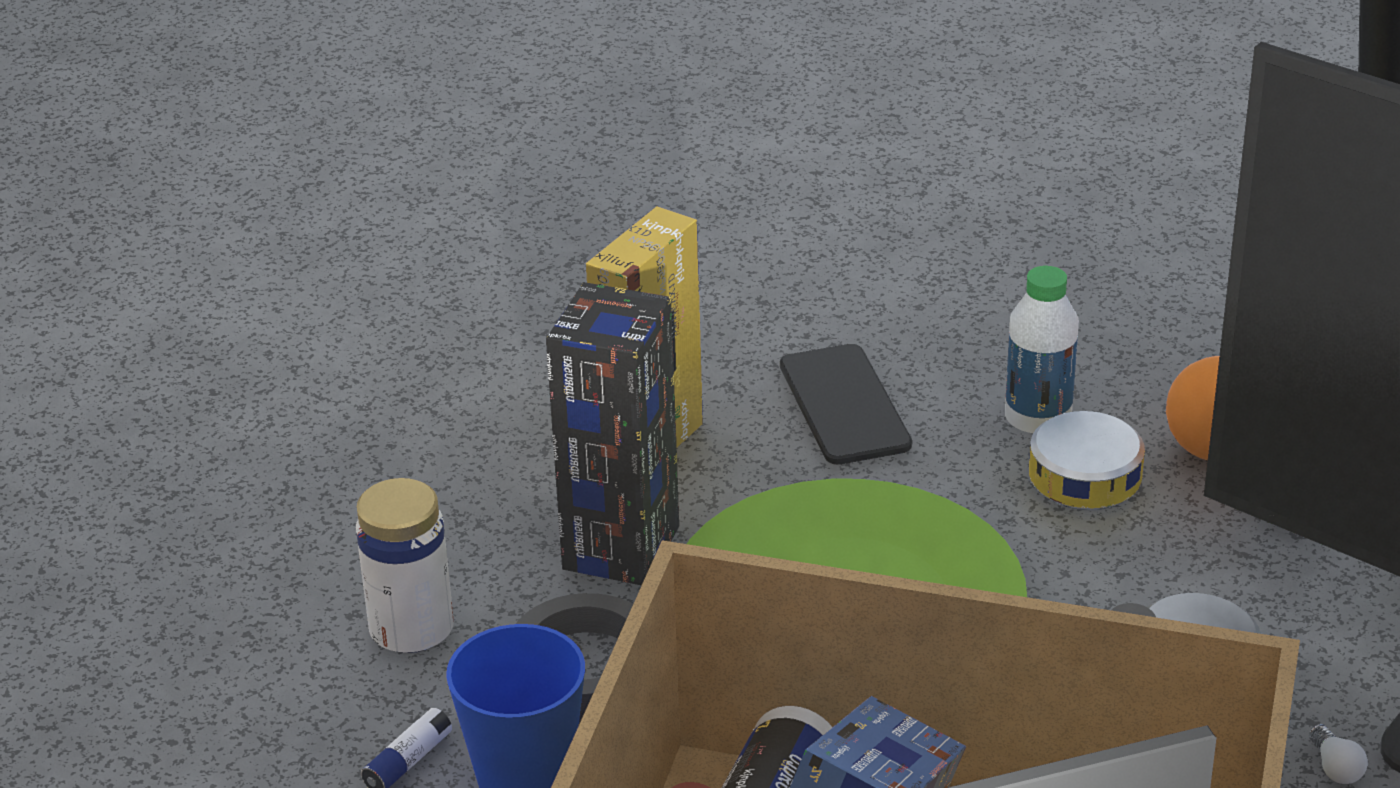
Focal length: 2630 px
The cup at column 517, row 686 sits 1.75 m from the camera.
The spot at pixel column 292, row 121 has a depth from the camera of 2.46 m.
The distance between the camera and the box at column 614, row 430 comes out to 1.83 m.
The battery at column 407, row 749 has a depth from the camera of 1.75 m.
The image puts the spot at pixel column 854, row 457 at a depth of 2.01 m.
